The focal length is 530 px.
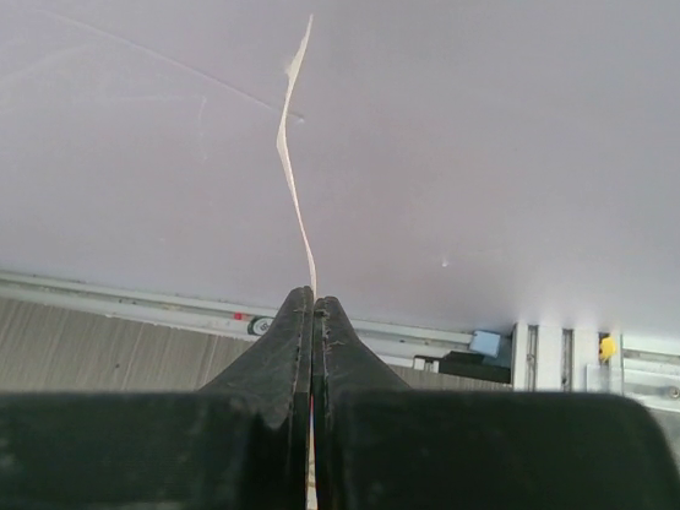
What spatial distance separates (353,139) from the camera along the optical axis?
10.46 inches

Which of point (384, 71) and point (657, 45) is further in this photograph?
point (384, 71)

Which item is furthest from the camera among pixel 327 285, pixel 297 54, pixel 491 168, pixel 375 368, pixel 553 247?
pixel 327 285

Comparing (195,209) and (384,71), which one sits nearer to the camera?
(384,71)

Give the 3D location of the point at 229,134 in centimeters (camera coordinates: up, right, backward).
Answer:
(6.5, -5.9, -28.2)

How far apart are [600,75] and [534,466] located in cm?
20.8

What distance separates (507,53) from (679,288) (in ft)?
0.846

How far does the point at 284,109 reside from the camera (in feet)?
0.822

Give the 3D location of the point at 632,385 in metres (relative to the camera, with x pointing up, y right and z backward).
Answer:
(-0.111, 0.249, -0.457)

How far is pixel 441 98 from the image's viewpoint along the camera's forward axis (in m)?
0.228

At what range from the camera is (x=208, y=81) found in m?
0.242

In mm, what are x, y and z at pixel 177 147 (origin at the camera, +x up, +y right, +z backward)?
(62, -95, -304)

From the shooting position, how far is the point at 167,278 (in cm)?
56.0

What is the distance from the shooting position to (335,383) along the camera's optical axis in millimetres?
84

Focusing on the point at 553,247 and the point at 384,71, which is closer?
the point at 384,71

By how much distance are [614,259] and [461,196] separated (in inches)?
4.69

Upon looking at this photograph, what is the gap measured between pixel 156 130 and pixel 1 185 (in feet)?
0.650

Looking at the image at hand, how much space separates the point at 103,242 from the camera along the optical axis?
485mm

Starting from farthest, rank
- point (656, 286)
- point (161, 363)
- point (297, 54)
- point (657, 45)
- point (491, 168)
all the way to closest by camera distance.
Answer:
point (161, 363) → point (656, 286) → point (491, 168) → point (297, 54) → point (657, 45)

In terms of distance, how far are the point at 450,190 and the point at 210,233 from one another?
205mm

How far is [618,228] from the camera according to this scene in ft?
1.006

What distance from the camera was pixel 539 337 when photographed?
19.22 inches

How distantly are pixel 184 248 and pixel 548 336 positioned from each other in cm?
33.6
